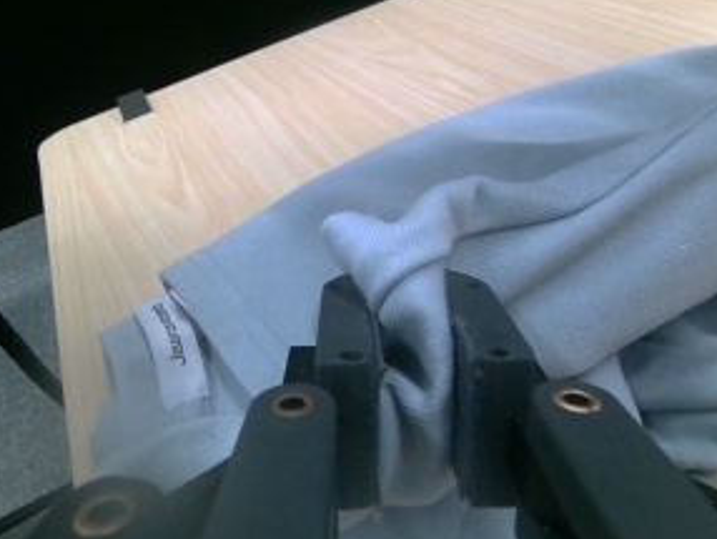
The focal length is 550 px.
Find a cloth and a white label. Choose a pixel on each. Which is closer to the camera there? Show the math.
Cloth: pixel (640, 191), depth ≈ 11.2 cm
White label: pixel (164, 317), depth ≈ 18.5 cm
Compare the depths: 11.2 < 18.5
Closer to the camera: cloth
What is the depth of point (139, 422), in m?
0.168
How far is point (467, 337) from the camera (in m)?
0.080
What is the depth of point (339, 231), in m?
0.115
